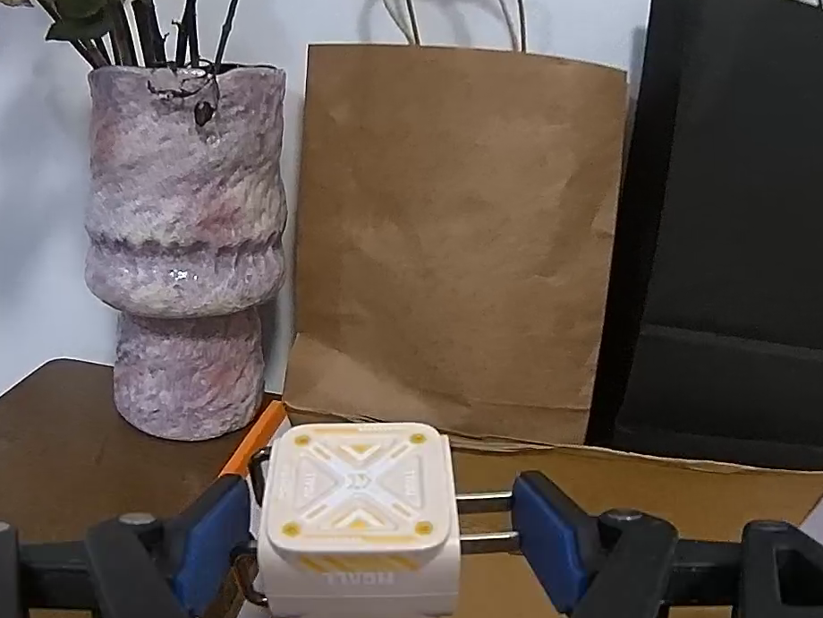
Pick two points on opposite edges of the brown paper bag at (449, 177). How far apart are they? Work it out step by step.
Physical span ~ 20.4 cm
Opposite edges: (301, 164), (618, 192)
Span in the image = sqrt((618 - 301)**2 + (192 - 164)**2) = 318 px
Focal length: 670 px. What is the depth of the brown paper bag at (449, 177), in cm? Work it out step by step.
Distance from the camera = focal length * physical span / span in the image = 670 * 20.4 / 318 = 43.0 cm
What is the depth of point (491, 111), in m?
0.385
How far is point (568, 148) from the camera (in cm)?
38.2
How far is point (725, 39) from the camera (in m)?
0.303
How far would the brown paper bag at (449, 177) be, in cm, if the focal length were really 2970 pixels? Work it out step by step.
Distance from the camera = focal length * physical span / span in the image = 2970 * 20.4 / 318 = 190.5 cm
